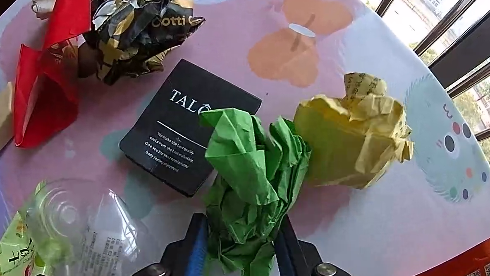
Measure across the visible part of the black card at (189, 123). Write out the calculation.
Real span ≈ 7.2 cm
Edges: (152, 175), (223, 79)
Span in the image = sqrt((223 - 152)^2 + (175 - 79)^2) = 119 px
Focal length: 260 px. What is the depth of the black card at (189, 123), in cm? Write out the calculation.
Depth = focal length * real span / span in the image = 260 * 7.2 / 119 = 15.7 cm
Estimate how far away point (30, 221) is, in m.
0.130
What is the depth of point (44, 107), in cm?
14.3
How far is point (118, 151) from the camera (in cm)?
15.3
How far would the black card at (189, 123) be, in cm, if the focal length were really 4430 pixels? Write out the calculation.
Depth = focal length * real span / span in the image = 4430 * 7.2 / 119 = 268.0 cm
